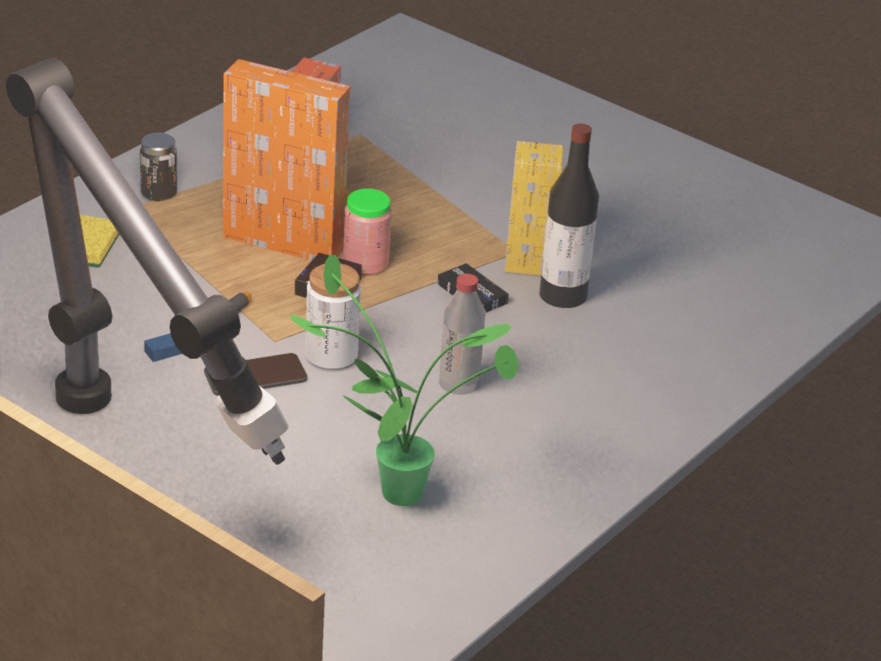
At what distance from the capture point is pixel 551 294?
339.1cm

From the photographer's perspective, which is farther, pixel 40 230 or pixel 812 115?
pixel 812 115

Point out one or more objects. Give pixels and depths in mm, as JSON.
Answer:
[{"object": "box", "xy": [285, 160], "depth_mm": 3374}, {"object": "block", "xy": [160, 348], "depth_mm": 3213}]

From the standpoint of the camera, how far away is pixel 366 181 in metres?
3.67

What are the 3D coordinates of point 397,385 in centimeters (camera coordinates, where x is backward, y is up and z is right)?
(-293.0, -7.4, -5.7)

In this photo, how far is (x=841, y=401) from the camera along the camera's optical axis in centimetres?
434.8

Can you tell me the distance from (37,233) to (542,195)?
2.660ft

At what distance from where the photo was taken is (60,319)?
302.7 cm

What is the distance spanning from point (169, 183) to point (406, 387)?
78.3cm

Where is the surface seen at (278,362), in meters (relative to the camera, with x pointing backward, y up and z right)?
(-3.221, -0.048, -0.240)

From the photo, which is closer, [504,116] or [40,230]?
[40,230]

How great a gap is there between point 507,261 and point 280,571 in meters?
1.15

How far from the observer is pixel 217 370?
9.009 feet

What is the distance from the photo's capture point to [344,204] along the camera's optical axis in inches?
135.32

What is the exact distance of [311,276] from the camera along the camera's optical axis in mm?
3169

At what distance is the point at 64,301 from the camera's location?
3.02 m

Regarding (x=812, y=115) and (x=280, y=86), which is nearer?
(x=280, y=86)

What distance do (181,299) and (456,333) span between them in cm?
54.1
